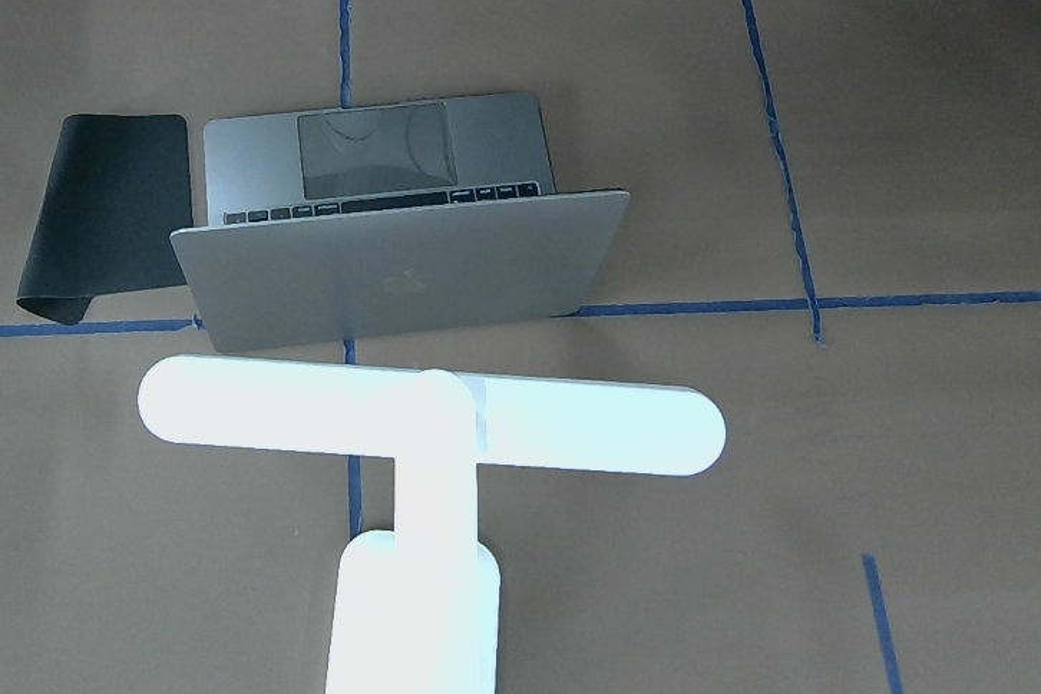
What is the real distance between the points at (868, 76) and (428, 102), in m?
0.43
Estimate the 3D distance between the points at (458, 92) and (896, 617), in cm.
56.0
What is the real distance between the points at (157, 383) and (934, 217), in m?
0.73
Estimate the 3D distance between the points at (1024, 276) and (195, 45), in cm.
78.3
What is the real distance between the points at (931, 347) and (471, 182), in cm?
41.9
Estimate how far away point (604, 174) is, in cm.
90.1
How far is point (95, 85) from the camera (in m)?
0.92
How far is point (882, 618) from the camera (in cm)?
75.4
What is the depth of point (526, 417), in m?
0.47
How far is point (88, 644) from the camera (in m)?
0.73
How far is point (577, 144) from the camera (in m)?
0.92
